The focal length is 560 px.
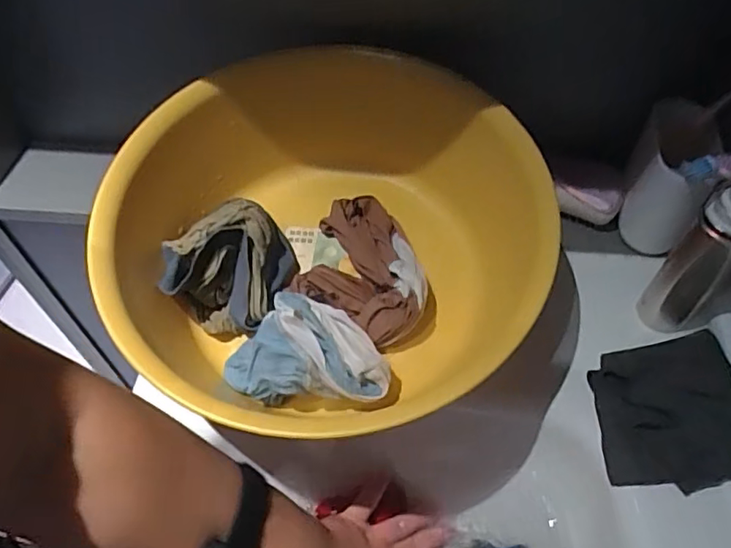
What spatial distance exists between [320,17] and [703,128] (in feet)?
1.151

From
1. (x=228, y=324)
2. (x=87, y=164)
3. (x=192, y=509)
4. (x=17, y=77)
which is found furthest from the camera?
(x=87, y=164)

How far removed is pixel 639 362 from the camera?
1.454 feet

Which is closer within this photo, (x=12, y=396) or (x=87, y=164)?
(x=12, y=396)

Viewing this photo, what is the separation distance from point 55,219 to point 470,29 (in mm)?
464

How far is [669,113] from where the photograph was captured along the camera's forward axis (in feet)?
1.667

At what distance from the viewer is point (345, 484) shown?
1.594 ft

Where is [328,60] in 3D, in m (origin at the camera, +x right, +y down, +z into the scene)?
(-0.032, -0.185, 0.481)

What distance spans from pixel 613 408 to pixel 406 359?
0.540 ft

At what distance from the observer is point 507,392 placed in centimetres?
46.9

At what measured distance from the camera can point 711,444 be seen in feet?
1.329

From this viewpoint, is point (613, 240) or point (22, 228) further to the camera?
point (22, 228)

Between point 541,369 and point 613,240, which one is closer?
point 541,369

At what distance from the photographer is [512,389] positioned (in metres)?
0.468

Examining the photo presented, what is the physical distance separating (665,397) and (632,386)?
24 mm

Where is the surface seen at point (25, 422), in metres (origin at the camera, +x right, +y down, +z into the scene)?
(-0.147, 0.065, 0.241)

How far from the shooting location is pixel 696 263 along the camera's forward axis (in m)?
0.422

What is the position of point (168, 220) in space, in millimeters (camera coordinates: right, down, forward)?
(-187, -51, 529)

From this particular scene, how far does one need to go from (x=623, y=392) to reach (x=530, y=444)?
0.287 feet

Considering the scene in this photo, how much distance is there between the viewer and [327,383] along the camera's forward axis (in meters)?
0.409

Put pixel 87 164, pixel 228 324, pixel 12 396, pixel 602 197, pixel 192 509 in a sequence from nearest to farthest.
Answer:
pixel 12 396
pixel 192 509
pixel 228 324
pixel 602 197
pixel 87 164

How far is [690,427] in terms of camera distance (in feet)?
1.351

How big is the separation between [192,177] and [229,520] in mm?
315
